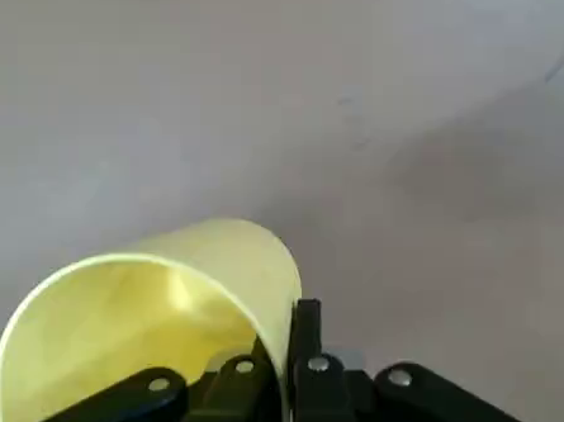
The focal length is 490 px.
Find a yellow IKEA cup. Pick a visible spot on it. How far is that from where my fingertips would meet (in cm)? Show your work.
Where the fingertips would meet: pixel (296, 319), depth ≈ 15.6 cm
Yellow IKEA cup: pixel (185, 298), depth ≈ 19.3 cm
Forward = object depth − fingertip depth = 19.3 − 15.6 = 3.7 cm
Right of the fingertips ≈ -4.6 cm
Down from the fingertips ≈ 0.5 cm
Straight-line distance = √(forward² + right² + down²) = √(3.7² + (-4.6)² + 0.5²) = 5.9 cm
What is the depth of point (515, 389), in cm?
30.9
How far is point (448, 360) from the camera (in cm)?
31.6
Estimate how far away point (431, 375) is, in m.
0.105
